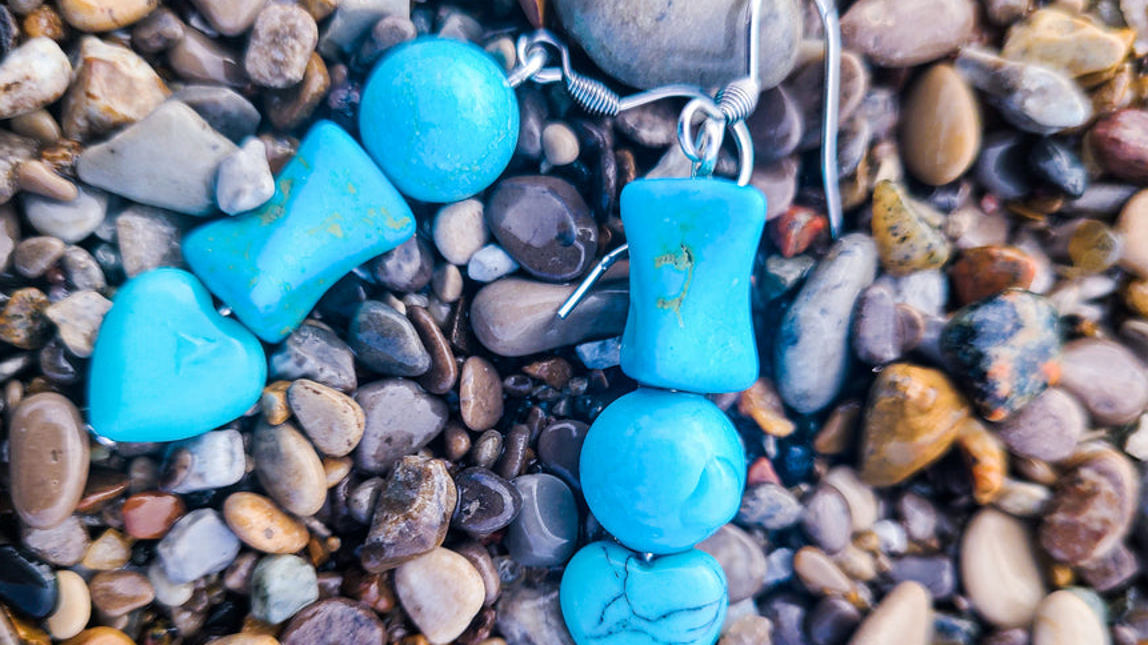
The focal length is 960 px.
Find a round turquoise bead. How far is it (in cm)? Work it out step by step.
Pixel: (439, 119)
Edges: (403, 44), (474, 195)
Size in pixels = √((474 − 403)² + (195 − 44)²) = 167 px
Physical size ≈ 1.1 cm
Depth = focal length × physical size ÷ size in pixels = 960 × 1.1 ÷ 167 = 6.3 cm
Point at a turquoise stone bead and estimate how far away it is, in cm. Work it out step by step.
Pixel: (300, 235)
Edges: (220, 297), (379, 171)
Size in pixels = √((379 − 220)² + (297 − 171)²) = 203 px
Physical size ≈ 1.3 cm
Depth = focal length × physical size ÷ size in pixels = 960 × 1.3 ÷ 203 = 6.1 cm
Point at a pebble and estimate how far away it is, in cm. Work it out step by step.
Pixel: (823, 325)
Edges: (794, 408), (855, 235)
Size in pixels = √((855 − 794)² + (408 − 235)²) = 183 px
Physical size ≈ 1.3 cm
Depth = focal length × physical size ÷ size in pixels = 960 × 1.3 ÷ 183 = 6.8 cm
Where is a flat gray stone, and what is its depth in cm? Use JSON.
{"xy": [160, 160], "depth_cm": 6.0}
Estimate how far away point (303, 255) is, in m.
0.062
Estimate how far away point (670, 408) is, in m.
0.064
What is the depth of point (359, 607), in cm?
6.5
